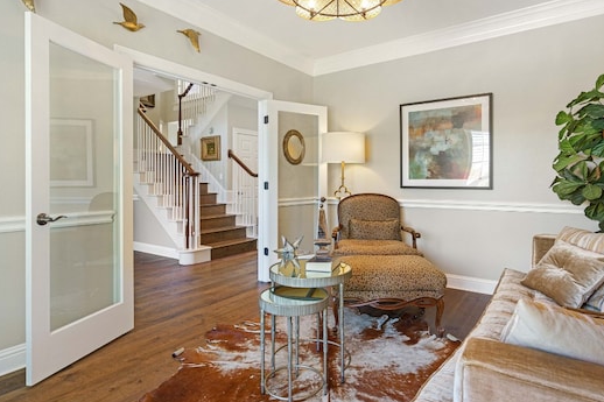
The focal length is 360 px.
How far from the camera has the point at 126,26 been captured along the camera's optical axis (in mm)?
2778

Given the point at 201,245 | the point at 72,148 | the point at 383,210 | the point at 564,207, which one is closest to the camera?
the point at 72,148

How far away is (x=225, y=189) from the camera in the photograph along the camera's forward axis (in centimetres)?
687

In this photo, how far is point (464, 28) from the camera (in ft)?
11.4

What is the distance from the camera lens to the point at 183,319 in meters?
3.07

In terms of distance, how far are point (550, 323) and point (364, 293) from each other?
177 centimetres

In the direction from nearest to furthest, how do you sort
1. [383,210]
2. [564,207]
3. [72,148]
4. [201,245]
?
[72,148], [564,207], [383,210], [201,245]

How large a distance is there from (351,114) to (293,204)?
51.5 inches

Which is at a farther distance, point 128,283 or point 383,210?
point 383,210

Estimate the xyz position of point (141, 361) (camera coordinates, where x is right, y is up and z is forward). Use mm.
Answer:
(-996, -1003, 2355)

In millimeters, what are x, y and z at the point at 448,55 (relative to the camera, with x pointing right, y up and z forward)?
(1527, 1520, 3650)

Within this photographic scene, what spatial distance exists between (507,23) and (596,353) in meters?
3.40

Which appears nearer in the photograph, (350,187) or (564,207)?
(564,207)

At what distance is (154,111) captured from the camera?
7.94 metres

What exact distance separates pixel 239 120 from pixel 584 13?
5589 millimetres

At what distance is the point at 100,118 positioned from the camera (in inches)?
103

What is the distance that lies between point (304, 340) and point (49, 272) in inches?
64.6

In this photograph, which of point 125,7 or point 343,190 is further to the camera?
point 343,190

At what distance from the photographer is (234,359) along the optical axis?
2.33 meters

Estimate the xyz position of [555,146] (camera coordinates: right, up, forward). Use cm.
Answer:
(227, 49, 309)

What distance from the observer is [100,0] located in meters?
2.64

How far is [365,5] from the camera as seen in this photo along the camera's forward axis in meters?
2.20

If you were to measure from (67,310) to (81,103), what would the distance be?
1339 mm
